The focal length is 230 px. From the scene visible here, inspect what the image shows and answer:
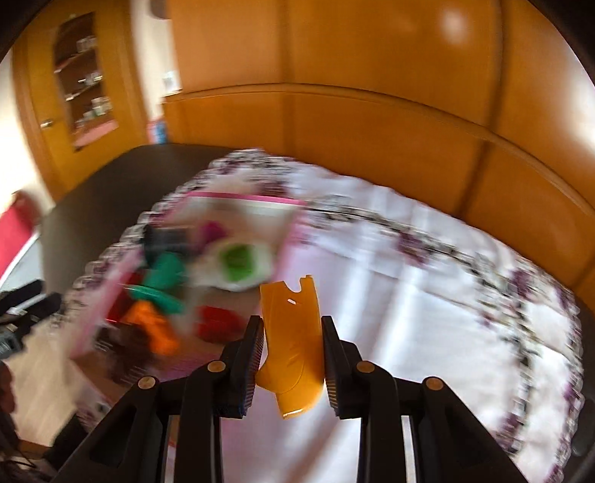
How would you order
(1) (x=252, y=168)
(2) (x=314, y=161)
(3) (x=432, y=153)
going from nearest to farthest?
(3) (x=432, y=153)
(1) (x=252, y=168)
(2) (x=314, y=161)

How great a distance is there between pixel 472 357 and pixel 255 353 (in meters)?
0.248

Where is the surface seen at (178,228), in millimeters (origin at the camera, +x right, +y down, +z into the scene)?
(-138, -17, 247)

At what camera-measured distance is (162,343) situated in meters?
0.181

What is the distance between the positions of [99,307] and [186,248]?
153mm

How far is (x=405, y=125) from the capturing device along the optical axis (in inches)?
13.34

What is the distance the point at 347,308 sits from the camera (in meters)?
0.230

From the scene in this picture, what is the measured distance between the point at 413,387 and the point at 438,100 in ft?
1.313

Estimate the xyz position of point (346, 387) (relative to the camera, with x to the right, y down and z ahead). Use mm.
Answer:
(18, 51, 70)

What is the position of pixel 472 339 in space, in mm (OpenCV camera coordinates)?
(207, 108, 197)

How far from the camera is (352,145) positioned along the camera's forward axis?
42.2 centimetres

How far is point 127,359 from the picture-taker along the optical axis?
171 mm

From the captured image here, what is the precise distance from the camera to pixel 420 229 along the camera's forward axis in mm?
320

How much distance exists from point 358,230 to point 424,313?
0.462ft

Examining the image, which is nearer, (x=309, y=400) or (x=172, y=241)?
(x=309, y=400)

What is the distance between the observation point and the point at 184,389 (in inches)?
2.32

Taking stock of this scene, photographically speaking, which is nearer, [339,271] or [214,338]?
[214,338]

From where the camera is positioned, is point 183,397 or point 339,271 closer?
point 183,397

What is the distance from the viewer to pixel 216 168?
0.452 metres

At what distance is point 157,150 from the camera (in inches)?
24.01

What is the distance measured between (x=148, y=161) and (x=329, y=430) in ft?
2.385

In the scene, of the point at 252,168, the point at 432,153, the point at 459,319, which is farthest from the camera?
the point at 252,168

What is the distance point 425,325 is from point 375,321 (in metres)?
0.061
